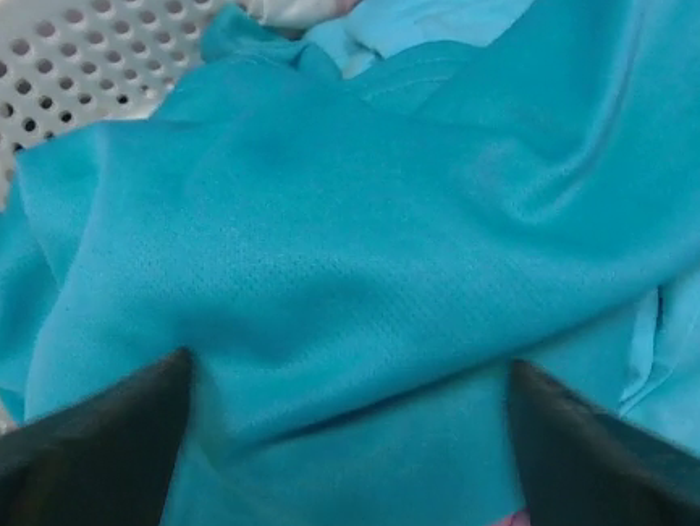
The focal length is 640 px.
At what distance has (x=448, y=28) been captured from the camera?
0.732 ft

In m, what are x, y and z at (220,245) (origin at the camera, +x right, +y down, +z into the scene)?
(-0.027, -0.004, 0.134)

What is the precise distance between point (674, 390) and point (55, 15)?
9.74 inches

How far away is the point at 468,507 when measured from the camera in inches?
5.80

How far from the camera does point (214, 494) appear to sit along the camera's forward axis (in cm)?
13.9

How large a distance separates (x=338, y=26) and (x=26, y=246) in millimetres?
150

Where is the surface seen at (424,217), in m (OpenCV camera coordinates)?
(0.017, -0.010, 0.141)

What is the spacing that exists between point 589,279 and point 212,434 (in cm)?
9.1

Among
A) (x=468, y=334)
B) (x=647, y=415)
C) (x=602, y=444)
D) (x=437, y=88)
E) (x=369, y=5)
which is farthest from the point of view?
(x=369, y=5)

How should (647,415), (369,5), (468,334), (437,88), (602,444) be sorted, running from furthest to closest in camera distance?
(369,5)
(437,88)
(647,415)
(468,334)
(602,444)

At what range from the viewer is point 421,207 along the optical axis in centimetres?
14.2

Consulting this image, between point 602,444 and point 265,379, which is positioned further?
point 265,379

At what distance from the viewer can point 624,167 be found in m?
0.159

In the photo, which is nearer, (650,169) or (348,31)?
(650,169)

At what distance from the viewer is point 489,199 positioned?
0.146 meters

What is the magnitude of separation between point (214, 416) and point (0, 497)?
0.063 m

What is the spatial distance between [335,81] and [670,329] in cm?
14.3

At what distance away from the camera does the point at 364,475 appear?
5.57 inches

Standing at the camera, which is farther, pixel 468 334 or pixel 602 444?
pixel 468 334

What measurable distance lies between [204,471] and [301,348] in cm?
3.5

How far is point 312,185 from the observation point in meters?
0.144

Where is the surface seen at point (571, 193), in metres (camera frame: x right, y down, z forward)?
(0.054, -0.017, 0.153)

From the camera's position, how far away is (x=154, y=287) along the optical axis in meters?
0.134
